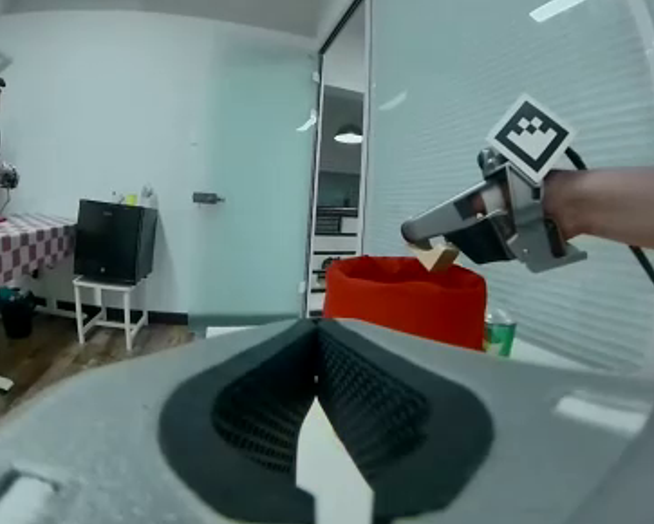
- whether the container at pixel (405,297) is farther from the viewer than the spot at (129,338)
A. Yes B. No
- B
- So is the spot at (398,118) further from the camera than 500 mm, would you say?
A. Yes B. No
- A
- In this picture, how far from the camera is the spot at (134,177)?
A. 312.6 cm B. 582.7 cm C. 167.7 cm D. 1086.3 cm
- C
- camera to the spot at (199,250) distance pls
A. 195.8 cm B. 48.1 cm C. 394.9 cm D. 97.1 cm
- A
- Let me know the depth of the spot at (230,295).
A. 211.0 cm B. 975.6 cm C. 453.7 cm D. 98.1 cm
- A
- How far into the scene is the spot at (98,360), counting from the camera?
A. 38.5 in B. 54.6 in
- B
